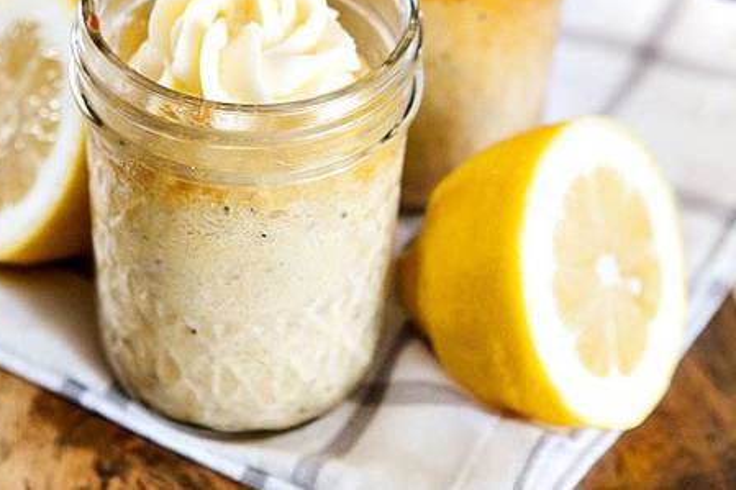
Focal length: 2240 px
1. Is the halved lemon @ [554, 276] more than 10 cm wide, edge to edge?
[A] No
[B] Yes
[A]
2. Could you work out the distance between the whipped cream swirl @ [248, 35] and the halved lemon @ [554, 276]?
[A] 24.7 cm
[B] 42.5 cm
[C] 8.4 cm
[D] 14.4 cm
[C]
